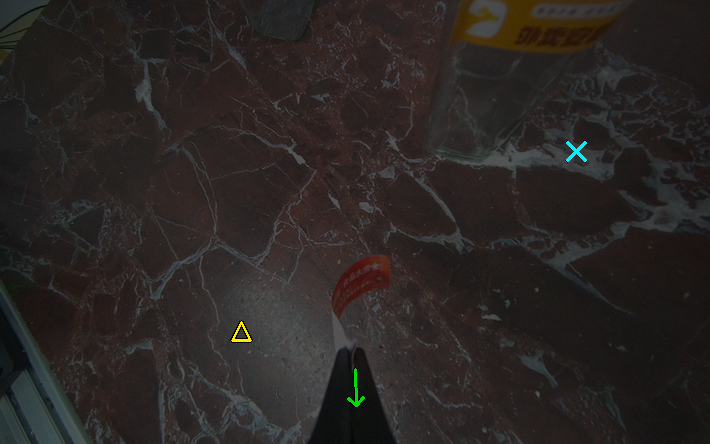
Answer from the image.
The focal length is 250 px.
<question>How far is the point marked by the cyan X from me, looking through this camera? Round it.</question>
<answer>Its depth is about 7 in.</answer>
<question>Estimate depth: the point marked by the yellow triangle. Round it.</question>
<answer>8 in, roughly.</answer>
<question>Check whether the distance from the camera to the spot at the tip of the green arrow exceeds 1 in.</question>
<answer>yes</answer>
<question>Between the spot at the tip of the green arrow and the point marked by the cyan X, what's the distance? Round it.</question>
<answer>9 in or so.</answer>
